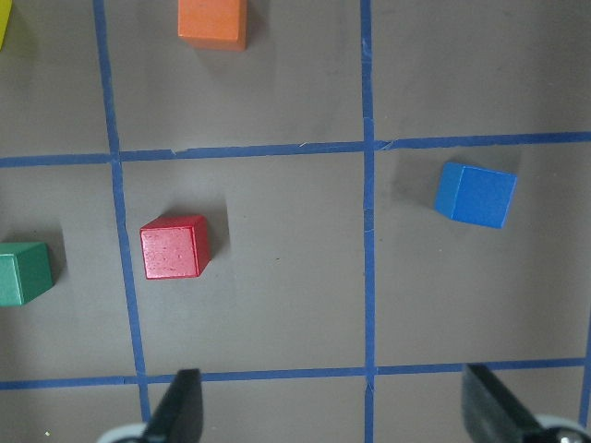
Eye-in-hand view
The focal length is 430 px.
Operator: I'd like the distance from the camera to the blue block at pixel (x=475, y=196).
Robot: about 374 millimetres
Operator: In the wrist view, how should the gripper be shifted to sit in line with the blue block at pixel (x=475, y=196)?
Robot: right: 142 millimetres, up: 56 millimetres
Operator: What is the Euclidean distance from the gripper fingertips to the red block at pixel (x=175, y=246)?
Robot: about 254 millimetres
